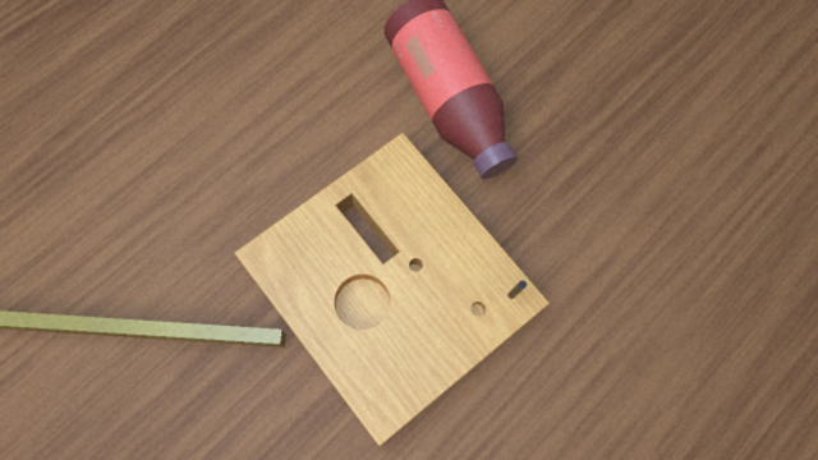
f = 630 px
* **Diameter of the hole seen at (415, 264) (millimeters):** 10
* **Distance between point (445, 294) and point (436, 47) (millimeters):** 179
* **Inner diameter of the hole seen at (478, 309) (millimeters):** 10
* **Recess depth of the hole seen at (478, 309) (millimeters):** 10
